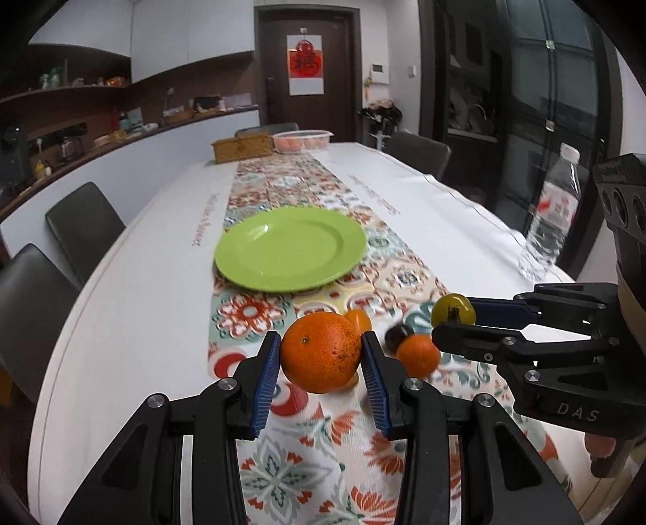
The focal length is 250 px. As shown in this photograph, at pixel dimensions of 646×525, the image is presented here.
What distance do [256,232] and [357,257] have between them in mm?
179

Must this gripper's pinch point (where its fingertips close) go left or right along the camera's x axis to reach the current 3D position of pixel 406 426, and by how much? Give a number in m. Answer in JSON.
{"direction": "right", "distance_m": 0.027}

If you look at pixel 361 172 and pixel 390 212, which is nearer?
pixel 390 212

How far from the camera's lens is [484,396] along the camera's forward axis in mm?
64

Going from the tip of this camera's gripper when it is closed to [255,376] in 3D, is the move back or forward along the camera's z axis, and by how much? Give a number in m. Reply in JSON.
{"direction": "back", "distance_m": 0.047}

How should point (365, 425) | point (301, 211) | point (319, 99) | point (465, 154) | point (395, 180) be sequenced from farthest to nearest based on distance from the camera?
point (319, 99) → point (465, 154) → point (395, 180) → point (301, 211) → point (365, 425)

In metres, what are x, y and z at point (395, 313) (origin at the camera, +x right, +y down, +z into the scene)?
(0.083, 0.044, 0.265)

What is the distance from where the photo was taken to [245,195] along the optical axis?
57.4 cm

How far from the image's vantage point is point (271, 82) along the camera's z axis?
177.7 centimetres

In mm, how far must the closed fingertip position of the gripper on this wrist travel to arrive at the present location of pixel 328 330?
25

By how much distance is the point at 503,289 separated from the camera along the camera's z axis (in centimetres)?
28.4

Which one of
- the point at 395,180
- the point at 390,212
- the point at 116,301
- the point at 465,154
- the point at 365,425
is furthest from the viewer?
the point at 465,154

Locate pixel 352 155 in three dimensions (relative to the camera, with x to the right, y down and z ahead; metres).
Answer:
(0.127, -0.466, 0.894)

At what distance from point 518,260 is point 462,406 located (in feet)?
1.353

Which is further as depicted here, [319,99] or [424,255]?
[319,99]

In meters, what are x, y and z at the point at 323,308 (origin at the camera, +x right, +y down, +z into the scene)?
(0.004, 0.038, 0.275)

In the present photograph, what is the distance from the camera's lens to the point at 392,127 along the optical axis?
1.888 metres

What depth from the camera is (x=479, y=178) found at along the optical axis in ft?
6.719

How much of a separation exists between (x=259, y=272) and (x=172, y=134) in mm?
1923

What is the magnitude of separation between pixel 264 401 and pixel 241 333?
0.183 m

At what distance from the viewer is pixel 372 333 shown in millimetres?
115

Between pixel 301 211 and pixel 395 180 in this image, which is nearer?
pixel 301 211

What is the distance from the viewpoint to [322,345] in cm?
10.3

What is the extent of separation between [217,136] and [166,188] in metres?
1.192

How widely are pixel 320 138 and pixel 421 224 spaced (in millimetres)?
736

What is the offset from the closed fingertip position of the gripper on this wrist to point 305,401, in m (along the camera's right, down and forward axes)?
(-0.012, 0.073, 0.060)

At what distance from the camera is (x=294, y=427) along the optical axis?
17.2 centimetres
